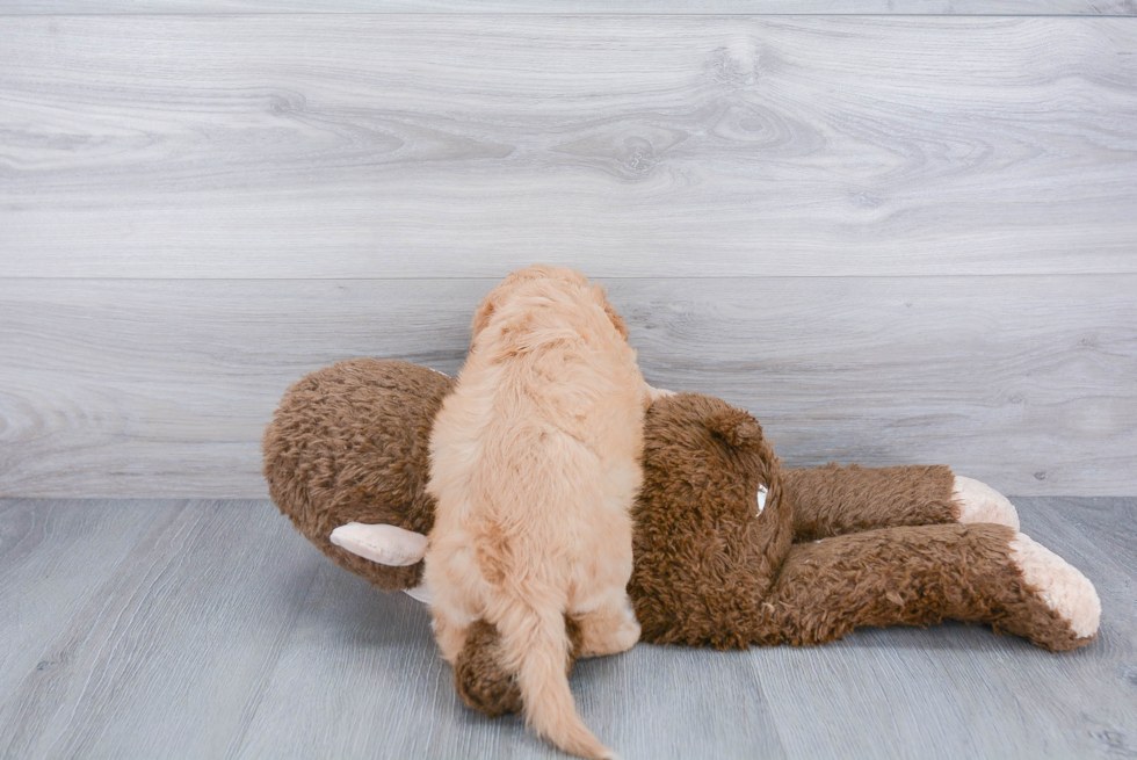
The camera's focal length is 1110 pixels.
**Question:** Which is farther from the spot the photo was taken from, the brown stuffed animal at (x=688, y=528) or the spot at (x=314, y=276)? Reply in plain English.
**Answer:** As for the brown stuffed animal at (x=688, y=528) and the spot at (x=314, y=276), the farther away is the spot at (x=314, y=276).

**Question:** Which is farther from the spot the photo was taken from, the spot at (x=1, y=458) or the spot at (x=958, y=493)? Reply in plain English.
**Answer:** As for the spot at (x=1, y=458) and the spot at (x=958, y=493), the farther away is the spot at (x=1, y=458).

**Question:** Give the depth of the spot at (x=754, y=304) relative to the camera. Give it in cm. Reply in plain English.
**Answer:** Measured from the camera, the spot at (x=754, y=304) is 96.0 centimetres away.

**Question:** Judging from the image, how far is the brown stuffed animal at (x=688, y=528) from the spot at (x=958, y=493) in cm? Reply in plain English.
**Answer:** Taking depth into account, the brown stuffed animal at (x=688, y=528) and the spot at (x=958, y=493) are 24.5 centimetres apart.

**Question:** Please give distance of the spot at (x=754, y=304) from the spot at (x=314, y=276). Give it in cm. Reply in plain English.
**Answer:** The real-world distance between the spot at (x=754, y=304) and the spot at (x=314, y=276) is approximately 37.9 centimetres.

